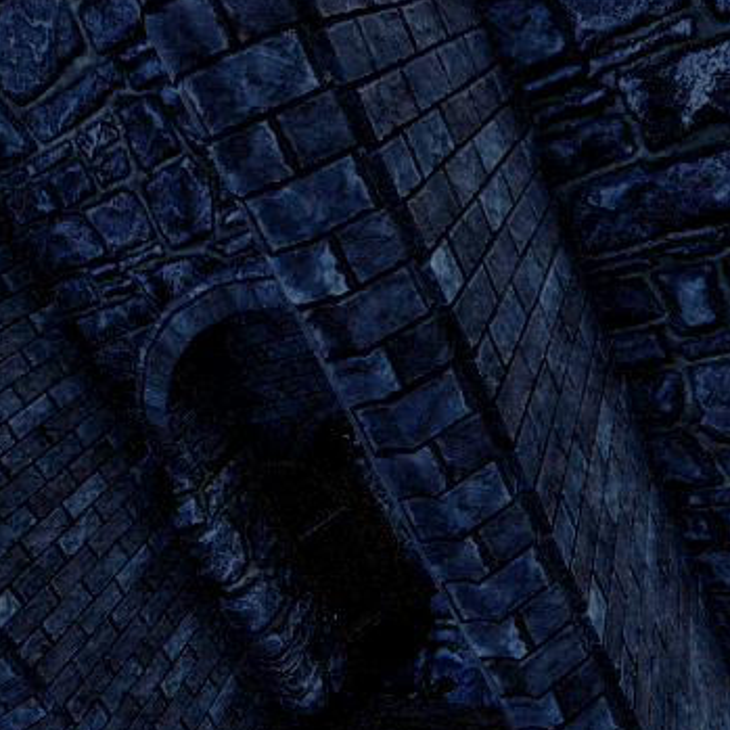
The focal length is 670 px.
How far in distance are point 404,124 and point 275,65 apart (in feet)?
1.65

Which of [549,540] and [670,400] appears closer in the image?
[549,540]

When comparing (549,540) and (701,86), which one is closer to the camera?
(549,540)

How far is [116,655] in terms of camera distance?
5.66 m

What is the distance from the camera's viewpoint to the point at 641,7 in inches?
106

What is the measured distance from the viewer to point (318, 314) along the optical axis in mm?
2066

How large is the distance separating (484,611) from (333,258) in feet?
4.56

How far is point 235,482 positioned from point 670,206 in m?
4.51

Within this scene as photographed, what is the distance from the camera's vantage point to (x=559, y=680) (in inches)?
104

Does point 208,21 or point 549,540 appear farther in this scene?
point 549,540

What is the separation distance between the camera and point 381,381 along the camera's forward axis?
2.10 metres

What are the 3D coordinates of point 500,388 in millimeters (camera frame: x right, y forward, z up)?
(480, 2342, -64)

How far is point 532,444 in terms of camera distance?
2.48m

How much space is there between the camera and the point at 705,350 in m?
3.50

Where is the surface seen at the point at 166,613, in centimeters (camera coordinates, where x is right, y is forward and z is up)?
(-160, 606, -197)

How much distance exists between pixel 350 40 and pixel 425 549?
66.9 inches

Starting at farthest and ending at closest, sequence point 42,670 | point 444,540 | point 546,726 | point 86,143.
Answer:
point 42,670 > point 86,143 > point 546,726 > point 444,540

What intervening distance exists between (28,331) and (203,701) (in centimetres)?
340

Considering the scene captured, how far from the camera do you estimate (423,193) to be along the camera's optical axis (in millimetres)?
2110

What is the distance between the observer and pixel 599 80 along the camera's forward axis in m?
2.95

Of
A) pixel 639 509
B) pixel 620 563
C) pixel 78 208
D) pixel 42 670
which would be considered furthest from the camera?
pixel 42 670

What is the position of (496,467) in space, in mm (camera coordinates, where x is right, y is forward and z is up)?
(452, 2311, -326)

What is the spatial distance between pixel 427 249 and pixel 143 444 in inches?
181
